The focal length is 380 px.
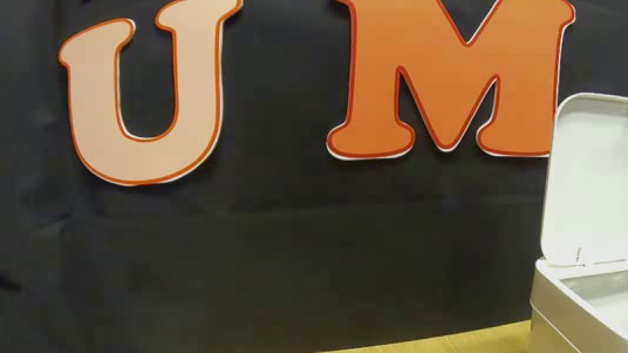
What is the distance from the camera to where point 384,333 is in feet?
1.877

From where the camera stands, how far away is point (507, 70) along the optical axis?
459 mm

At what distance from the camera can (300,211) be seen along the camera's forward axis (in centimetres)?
52.1

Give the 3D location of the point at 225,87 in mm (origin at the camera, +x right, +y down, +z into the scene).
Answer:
(-121, -136, 481)

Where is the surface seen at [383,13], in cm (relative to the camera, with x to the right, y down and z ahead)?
(7.5, -24.7, 44.8)

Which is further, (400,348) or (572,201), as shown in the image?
(400,348)

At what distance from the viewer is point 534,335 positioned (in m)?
0.294

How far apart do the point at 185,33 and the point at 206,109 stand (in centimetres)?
13.0

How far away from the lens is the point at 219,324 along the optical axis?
0.572m

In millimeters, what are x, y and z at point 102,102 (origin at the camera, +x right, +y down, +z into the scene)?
(-317, -138, 486)

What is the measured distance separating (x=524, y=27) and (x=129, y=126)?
0.572 metres

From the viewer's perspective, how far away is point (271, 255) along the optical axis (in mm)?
537

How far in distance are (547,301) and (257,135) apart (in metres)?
0.408

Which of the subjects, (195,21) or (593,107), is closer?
(593,107)

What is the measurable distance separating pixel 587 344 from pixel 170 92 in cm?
56.2

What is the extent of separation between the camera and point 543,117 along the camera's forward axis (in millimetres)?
472

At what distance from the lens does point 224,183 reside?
513 mm

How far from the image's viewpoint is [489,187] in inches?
19.87

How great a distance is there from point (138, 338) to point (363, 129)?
564 mm

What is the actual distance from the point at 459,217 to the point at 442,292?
15.0cm
